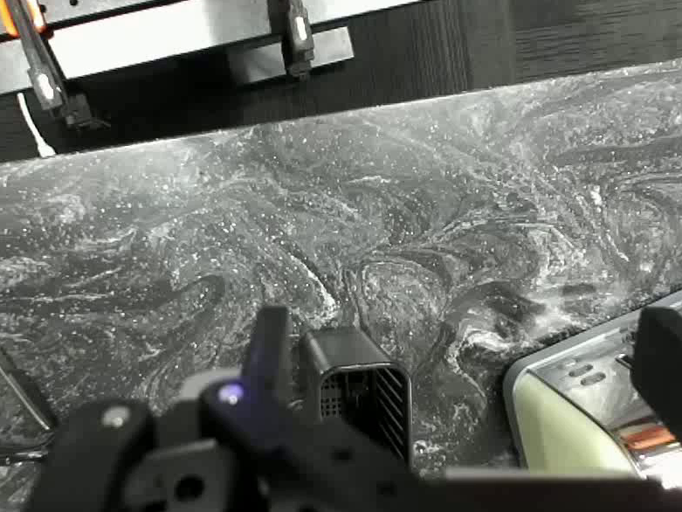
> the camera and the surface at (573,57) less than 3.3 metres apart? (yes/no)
yes
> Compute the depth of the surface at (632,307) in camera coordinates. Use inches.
around 21.8 inches
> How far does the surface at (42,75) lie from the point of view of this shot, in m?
around 0.502 metres
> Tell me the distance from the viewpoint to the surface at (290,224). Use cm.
around 49.7 centimetres
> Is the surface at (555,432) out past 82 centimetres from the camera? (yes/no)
no
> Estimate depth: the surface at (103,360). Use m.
around 0.486 metres
